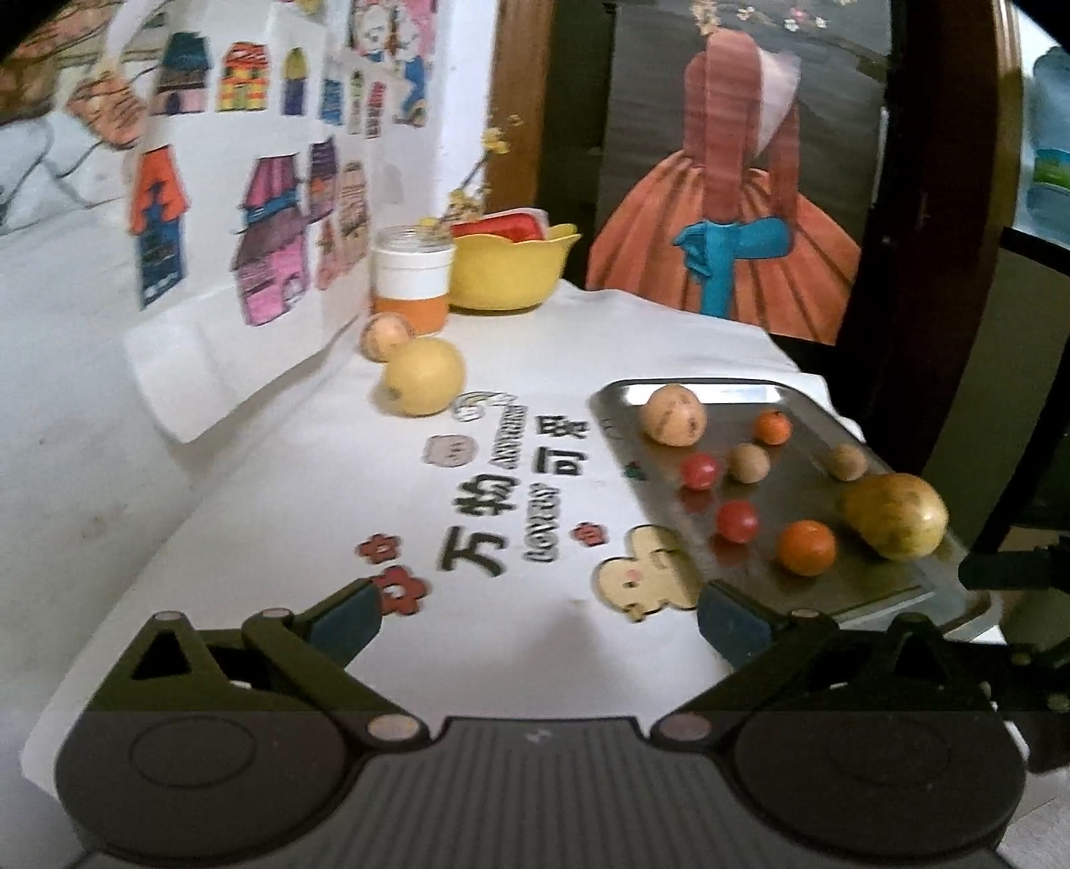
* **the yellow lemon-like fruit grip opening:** 0.06 meters
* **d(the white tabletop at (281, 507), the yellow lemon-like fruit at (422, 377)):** 0.13 meters
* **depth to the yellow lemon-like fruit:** 0.32 meters
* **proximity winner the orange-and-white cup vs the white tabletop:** the white tabletop
